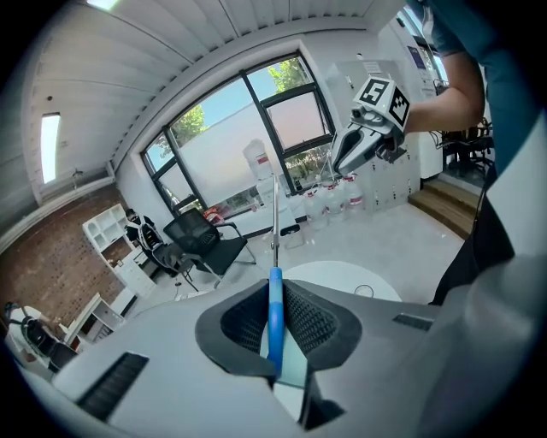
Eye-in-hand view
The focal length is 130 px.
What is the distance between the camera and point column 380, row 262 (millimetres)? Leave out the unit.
1031

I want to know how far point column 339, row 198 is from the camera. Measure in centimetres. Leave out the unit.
173.0

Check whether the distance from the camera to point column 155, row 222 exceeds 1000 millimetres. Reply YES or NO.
YES.

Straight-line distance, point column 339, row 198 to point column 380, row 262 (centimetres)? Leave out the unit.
100.8

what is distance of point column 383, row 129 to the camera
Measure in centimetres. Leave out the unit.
15.6

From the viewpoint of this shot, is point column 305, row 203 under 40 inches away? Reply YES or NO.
NO.

